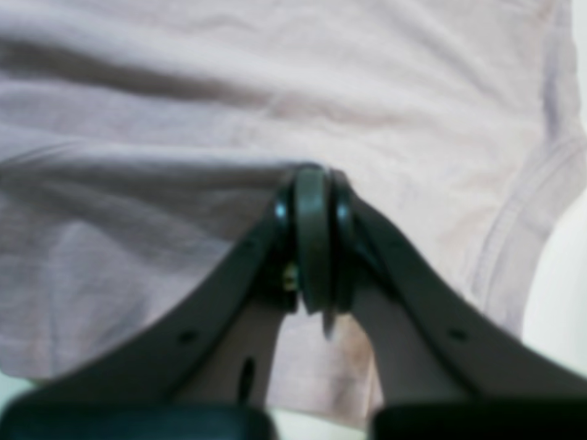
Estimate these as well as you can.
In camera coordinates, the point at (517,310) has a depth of 17cm.
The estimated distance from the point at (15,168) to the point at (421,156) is 18cm.
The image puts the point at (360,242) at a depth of 9cm.
